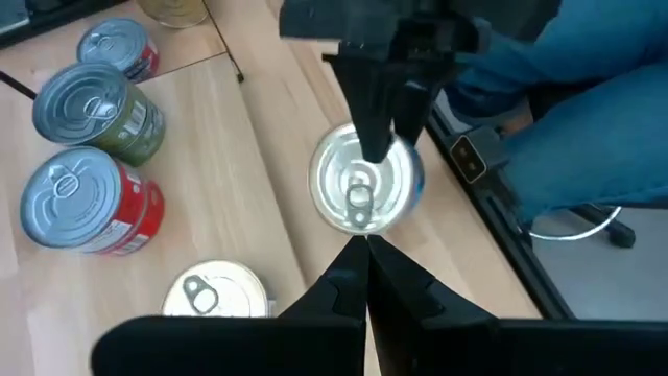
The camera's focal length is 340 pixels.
- Between saying the green-labelled tin at <91, 109> is on the photo's right and saying it is on the photo's left, which is the mistake, the second or the first?
- The first.
- To put the lid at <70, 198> dead centre, is aiming the camera a bit more to the right the correct fix?
- No.
